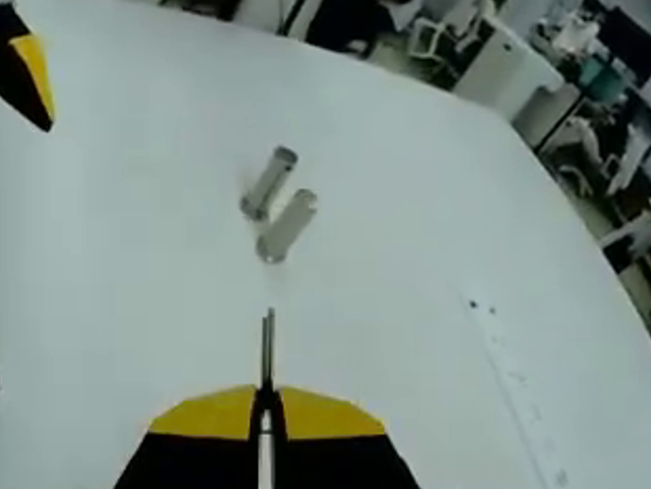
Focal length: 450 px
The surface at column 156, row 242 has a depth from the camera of 30 centimetres.
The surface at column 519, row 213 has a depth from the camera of 69 centimetres.
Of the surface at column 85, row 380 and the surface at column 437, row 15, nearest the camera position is the surface at column 85, row 380.
